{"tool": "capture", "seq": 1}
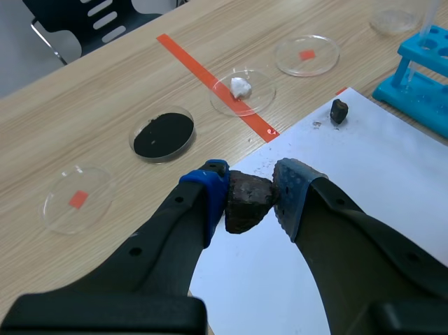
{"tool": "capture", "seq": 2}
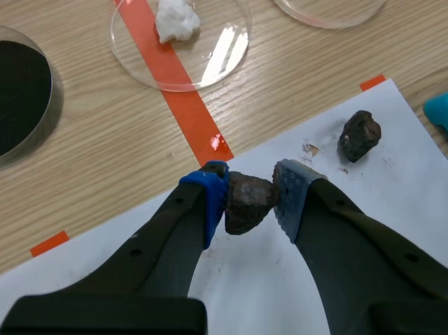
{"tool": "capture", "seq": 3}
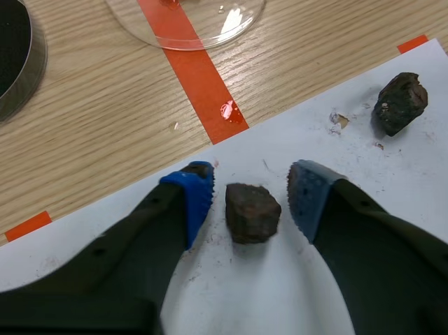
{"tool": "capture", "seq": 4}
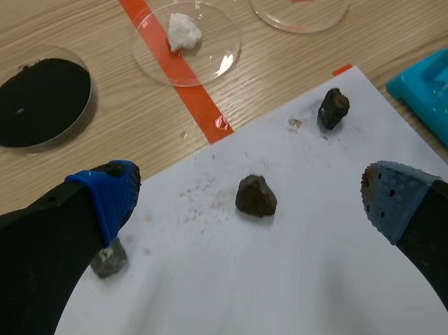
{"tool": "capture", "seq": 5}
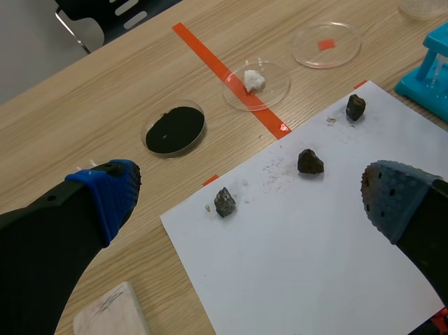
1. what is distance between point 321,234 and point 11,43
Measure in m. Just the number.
1.115
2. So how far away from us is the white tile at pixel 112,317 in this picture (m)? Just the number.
0.249
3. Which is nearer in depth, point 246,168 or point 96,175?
point 96,175
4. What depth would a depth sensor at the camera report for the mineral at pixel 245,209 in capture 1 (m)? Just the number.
0.124
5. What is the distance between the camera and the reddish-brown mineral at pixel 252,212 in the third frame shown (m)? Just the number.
0.121
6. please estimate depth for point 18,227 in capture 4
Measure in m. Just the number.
0.059
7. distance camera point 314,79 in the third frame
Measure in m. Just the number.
0.144
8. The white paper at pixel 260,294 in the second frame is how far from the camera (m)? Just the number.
0.146
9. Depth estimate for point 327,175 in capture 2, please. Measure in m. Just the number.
0.162
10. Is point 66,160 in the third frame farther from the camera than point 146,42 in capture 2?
No
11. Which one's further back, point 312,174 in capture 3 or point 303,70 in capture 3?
point 303,70 in capture 3
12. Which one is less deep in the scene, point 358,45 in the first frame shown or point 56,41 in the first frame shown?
point 358,45 in the first frame shown
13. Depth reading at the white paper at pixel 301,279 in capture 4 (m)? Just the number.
0.170
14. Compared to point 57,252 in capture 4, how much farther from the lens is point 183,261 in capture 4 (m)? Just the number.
0.101
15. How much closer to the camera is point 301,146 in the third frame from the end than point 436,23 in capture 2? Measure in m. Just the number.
0.057
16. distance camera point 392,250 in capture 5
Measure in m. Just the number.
0.237
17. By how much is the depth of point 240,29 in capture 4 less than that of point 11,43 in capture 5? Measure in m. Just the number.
0.649
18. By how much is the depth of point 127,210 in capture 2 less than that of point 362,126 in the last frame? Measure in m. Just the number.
0.151
